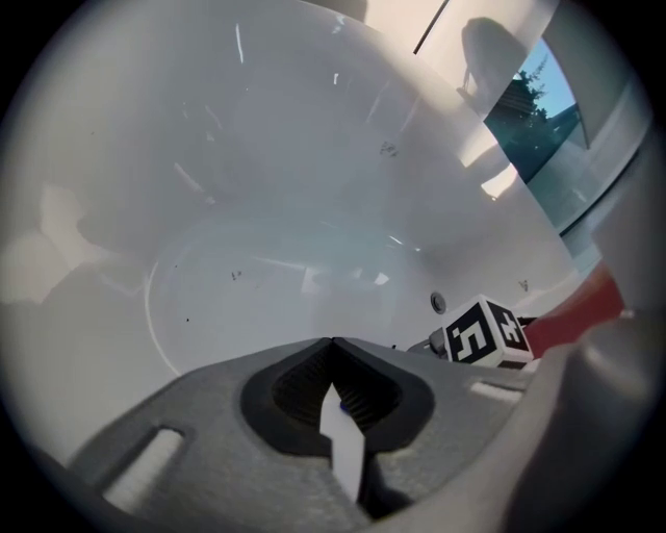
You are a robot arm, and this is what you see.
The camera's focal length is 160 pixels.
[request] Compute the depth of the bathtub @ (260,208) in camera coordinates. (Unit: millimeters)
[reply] 316
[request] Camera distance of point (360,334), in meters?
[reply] 0.292
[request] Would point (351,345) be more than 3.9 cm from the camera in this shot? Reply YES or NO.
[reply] YES.
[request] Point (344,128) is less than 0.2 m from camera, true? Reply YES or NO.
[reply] NO.
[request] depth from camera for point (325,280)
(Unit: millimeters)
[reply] 323
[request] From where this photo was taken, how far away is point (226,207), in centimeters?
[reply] 27.9
